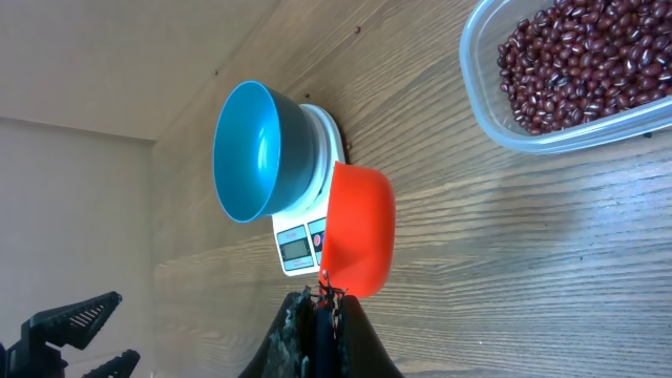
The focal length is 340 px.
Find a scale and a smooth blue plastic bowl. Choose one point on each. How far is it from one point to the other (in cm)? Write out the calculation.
Scale: pixel (299, 224), depth ≈ 44.7 cm
Smooth blue plastic bowl: pixel (265, 143), depth ≈ 47.5 cm
Offset across the image ≈ 12.1 cm
Depth offset = 47.5 − 44.7 = 2.8 cm
Total distance = √(offset across the image² + depth offset²) = √(12.1² + 2.8²) = 12.4 cm
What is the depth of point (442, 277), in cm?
31.8
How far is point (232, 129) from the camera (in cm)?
46.2
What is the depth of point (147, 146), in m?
1.036
